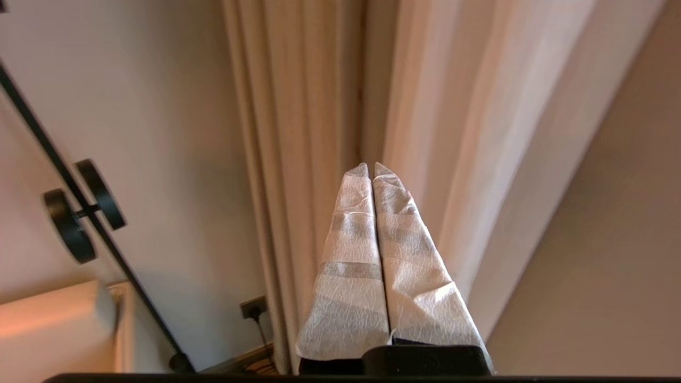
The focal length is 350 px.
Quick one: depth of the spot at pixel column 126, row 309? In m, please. ~0.695 meters
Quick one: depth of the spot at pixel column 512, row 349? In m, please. ~0.505 meters
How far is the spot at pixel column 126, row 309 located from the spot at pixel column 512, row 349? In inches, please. ~27.8 inches
